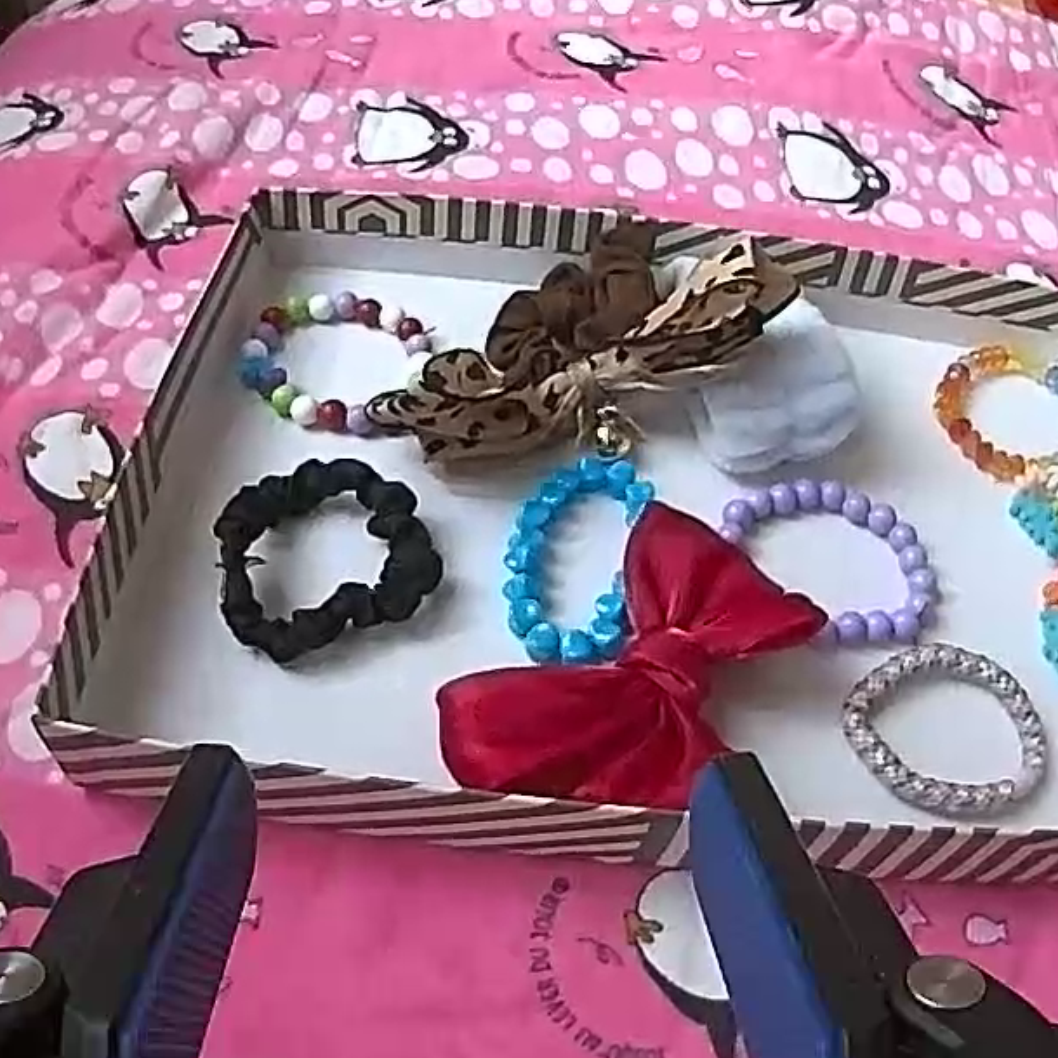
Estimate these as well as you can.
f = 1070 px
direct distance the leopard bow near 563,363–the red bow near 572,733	140 mm
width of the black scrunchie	60 mm
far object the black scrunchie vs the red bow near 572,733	the black scrunchie
